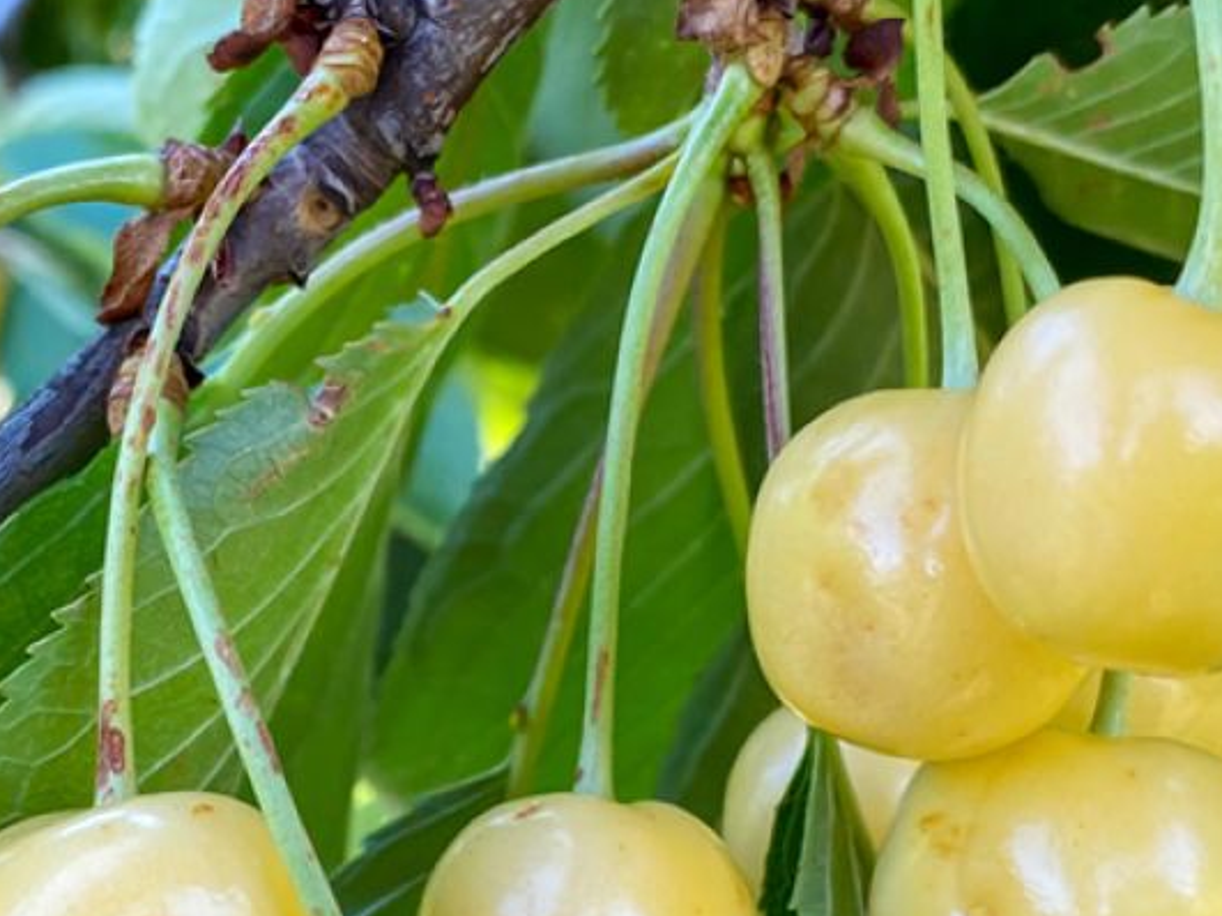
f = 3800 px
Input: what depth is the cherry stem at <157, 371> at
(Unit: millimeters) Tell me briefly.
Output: Somewhere near 179 mm.
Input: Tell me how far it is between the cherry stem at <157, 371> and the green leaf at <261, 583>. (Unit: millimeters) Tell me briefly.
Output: approx 14 mm
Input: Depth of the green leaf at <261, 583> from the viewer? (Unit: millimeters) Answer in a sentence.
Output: That's 189 mm.
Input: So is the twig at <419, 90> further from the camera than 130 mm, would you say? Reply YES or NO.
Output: YES
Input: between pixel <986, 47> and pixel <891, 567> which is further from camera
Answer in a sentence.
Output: The farther one is pixel <986, 47>.
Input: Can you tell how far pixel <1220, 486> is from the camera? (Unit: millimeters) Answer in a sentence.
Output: I'd say 161 mm.
